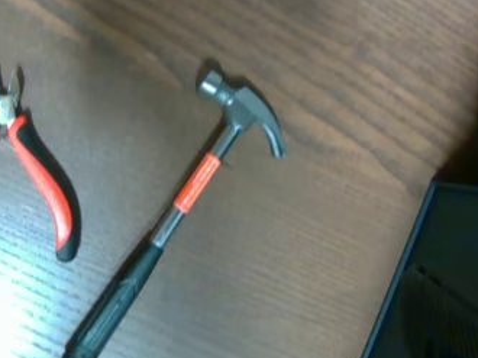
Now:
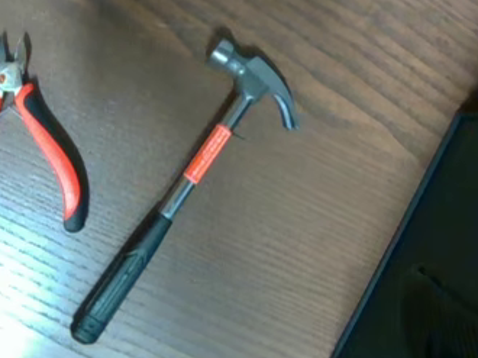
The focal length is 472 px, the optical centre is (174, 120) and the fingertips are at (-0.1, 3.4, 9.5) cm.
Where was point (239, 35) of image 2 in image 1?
[227, 66]
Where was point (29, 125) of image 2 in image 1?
[22, 157]
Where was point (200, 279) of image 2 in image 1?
[190, 306]
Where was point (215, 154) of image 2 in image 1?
[204, 183]
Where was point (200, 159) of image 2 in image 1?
[190, 188]
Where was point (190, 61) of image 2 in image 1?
[180, 92]
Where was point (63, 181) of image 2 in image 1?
[55, 212]
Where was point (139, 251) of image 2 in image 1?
[131, 280]
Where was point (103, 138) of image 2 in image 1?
[95, 168]
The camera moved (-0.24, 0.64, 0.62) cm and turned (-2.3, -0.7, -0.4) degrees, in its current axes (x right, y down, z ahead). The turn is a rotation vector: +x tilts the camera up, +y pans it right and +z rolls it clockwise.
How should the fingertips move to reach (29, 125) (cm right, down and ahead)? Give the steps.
Match in image 1: (22, 157)
Lens distortion: small
Corrected for the turn = (22, 157) rotated by (2.3, 0.7, 0.4) degrees = (28, 137)
Shift in y = 137 − 125 = 12 px
Pixels from centre = 137 − 120 = 17 px
Depth = (focal length × move down − pixels from centre × move ahead) / shift = (472 × 0.64 − 17 × 0.62) / 12 = (302.08 − 10.54) / 12 = 291.54 / 12 = 24.3 cm
Right of the camera = (x − centre x) × depth / focal length = (29 − 174) × 24.3 / 472 = -7.5 cm
Down from the camera = (y − centre y) × depth / focal length = (125 − 120) × 24.3 / 472 = 0.3 cm
From the fingertips = (right, down, depth) − fingertips = (-7.5, 0.3, 24.3) − (-0.1, 3.4, 9.5) = (-7.4, -3.1, 14.8) cm
Between the fingers? no
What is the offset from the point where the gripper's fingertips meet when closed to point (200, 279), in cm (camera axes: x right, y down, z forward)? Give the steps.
Match in image 1: (190, 306)
Lens distortion: small
Corrected for the turn = (190, 306) rotated by (2.3, 0.7, 0.4) degrees = (194, 285)
Shift in x = 194 − 200 = -6 px, too small to triangulate
Depth by eye ≈ 27.4 cm
Right of the camera = (x − centre x) × depth / focal length = (200 − 174) × 27.4 / 472 = 1.5 cm
Down from the camera = (y − centre y) × depth / focal length = (279 − 120) × 27.4 / 472 = 9.2 cm
From the fingertips = (right, down, depth) − fingertips = (1.5, 9.2, 27.4) − (-0.1, 3.4, 9.5) = (1.6, 5.8, 17.9) cm
Between the fingers? no
